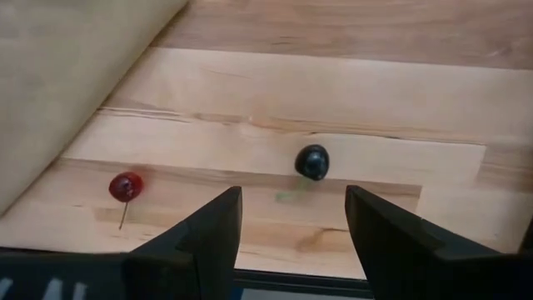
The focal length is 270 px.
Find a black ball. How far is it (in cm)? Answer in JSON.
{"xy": [311, 163], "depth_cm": 18.7}
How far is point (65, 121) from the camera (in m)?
0.199
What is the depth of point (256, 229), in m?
0.230
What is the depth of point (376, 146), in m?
0.204
